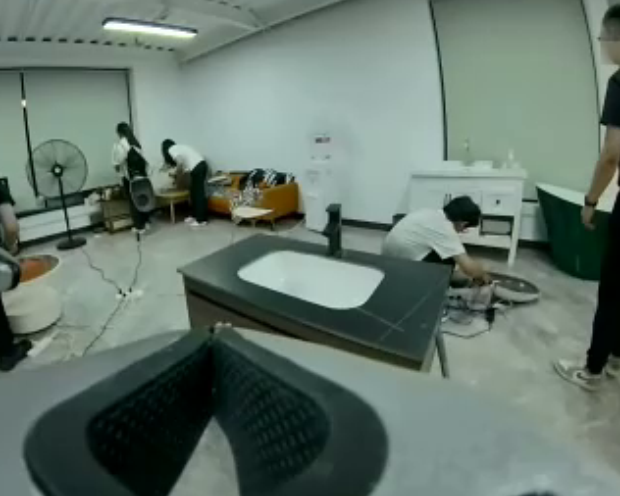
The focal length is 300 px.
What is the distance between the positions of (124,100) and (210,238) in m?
2.912

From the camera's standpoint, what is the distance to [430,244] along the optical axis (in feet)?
6.132

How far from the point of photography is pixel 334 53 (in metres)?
3.241

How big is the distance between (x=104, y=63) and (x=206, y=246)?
11.197ft

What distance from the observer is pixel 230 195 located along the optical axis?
4.120 metres

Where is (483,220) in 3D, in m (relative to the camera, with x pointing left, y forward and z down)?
(-1.580, 2.714, -0.192)

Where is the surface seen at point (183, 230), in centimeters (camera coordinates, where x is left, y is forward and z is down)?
(173.6, 389.6, -20.8)

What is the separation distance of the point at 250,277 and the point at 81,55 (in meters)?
4.651

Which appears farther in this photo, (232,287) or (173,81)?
(173,81)

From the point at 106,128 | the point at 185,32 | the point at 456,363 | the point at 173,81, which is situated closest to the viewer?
the point at 456,363

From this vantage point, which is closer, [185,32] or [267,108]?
[185,32]

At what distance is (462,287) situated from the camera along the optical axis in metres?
2.219

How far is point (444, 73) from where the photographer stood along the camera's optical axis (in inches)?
112.10

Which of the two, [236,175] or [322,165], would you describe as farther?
[236,175]

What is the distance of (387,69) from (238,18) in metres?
1.968

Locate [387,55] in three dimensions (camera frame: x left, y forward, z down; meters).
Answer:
(-0.993, 3.005, -2.065)

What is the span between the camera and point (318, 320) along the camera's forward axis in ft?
2.583

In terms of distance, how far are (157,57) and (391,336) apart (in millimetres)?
5472

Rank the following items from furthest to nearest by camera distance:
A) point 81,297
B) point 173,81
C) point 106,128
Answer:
1. point 173,81
2. point 106,128
3. point 81,297

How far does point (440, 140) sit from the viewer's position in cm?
311.1

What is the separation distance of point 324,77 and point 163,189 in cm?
313.3

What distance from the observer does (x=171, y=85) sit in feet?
14.238

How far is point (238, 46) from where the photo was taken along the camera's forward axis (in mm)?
3764
